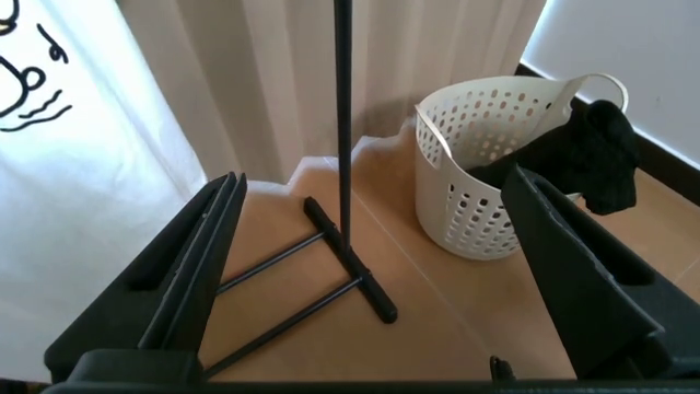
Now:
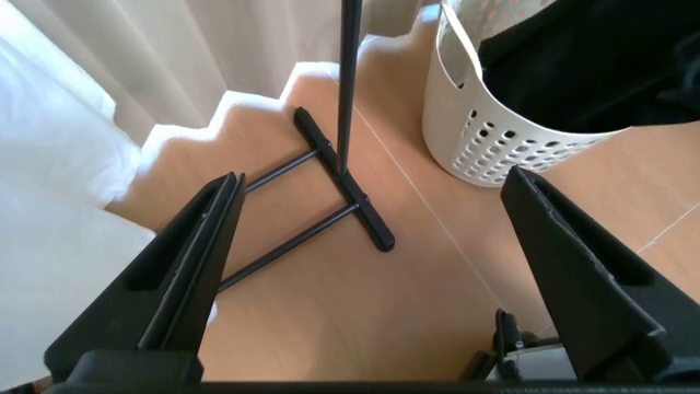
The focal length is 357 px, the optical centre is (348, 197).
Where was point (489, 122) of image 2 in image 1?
[465, 193]
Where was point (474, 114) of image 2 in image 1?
[452, 188]
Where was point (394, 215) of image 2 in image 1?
[395, 288]
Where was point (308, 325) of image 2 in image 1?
out of view
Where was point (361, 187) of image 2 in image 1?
[364, 262]
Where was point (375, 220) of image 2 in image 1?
[378, 292]
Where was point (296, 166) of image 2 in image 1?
[306, 246]
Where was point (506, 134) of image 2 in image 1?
[481, 202]
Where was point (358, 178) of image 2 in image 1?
[360, 255]
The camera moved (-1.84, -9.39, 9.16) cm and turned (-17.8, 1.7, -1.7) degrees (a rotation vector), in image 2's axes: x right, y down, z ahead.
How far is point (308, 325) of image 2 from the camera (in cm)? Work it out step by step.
In image 1: out of view, so can't triangulate
Depth ≈ 74.6 cm
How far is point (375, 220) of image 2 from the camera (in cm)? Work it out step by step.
In image 1: (378, 292)
Lens distortion: small
With the camera's turn undone = (378, 292) rotated by (17.8, -1.7, 1.7) degrees = (365, 180)
Parallax in y = 180 − 220 = -40 px
Pixels from centre = 180 − 197 = -17 px
Depth = (focal length × move down − pixels from centre × move ahead) ÷ parallax = (357 × (-9.39) − (-17) × 9.16) ÷ (-40) = (-3352.23 − (-155.72)) ÷ (-40) = -3196.51 ÷ (-40) = 79.9 cm
